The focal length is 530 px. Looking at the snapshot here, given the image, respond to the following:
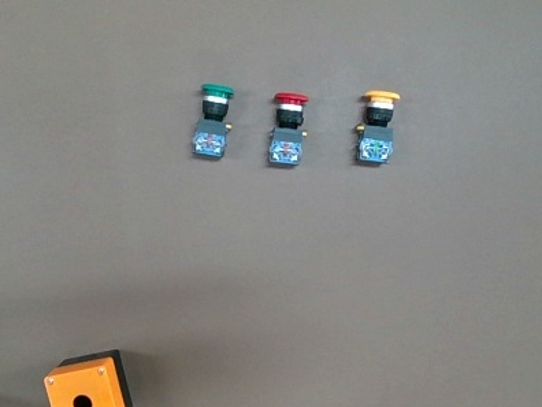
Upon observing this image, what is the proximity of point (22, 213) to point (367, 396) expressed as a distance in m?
0.474

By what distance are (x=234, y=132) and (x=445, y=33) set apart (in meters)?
0.264

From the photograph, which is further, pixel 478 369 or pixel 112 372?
pixel 478 369

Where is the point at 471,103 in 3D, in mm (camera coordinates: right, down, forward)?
(230, -114, 632)

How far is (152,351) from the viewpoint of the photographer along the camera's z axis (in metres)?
0.629

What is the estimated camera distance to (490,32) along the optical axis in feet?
2.067

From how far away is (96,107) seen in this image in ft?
2.024

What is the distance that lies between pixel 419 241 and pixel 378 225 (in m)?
0.053

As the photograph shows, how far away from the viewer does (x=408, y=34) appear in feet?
2.058

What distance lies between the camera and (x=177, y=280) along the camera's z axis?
62.7 cm

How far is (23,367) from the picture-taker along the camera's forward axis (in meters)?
0.623

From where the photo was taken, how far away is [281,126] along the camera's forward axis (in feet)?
2.010

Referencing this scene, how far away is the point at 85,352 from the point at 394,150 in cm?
44.4

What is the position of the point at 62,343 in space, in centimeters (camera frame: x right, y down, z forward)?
(-25.6, 17.1, 62.4)

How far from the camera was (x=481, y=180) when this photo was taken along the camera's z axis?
0.636m

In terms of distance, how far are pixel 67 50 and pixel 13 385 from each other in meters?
0.411

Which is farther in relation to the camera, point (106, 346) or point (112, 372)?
point (106, 346)

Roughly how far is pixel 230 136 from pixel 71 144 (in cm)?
18.6

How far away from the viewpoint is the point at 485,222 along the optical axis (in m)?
0.638

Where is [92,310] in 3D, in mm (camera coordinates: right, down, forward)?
(-217, 130, 625)
